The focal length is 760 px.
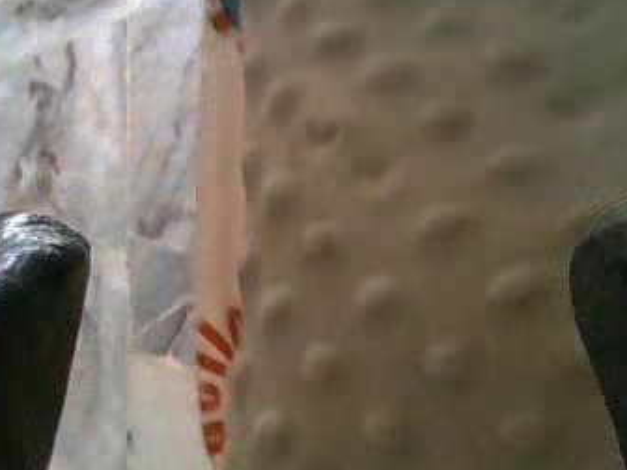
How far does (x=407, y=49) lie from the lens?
0.159m

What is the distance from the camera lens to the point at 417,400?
129 mm

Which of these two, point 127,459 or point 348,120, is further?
point 127,459

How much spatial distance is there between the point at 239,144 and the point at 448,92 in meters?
0.053

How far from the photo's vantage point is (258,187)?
0.160 meters

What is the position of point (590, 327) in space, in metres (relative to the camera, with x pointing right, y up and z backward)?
(0.035, -0.012, -0.099)

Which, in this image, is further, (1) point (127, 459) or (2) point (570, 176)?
(1) point (127, 459)

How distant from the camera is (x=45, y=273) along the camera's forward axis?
0.278 feet

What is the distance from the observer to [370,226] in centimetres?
14.1

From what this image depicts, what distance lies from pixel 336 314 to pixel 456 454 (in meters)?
0.031

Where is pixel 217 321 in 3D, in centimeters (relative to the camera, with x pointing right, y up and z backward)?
(-2.1, -2.0, -17.0)

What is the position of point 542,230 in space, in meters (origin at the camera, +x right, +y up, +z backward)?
(0.038, 0.001, -0.130)

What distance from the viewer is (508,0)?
15.7 cm

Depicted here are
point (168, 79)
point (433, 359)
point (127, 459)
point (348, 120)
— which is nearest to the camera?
point (433, 359)

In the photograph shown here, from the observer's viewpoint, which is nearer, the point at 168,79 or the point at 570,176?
the point at 570,176

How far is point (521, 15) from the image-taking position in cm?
15.4

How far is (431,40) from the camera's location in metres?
0.158

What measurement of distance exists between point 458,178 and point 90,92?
2.703ft

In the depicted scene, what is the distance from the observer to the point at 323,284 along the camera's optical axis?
0.139 m

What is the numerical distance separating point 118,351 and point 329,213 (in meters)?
0.604

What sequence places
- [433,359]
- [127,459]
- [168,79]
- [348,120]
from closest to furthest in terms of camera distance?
[433,359]
[348,120]
[127,459]
[168,79]

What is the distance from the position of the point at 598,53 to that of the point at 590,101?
0.45 inches
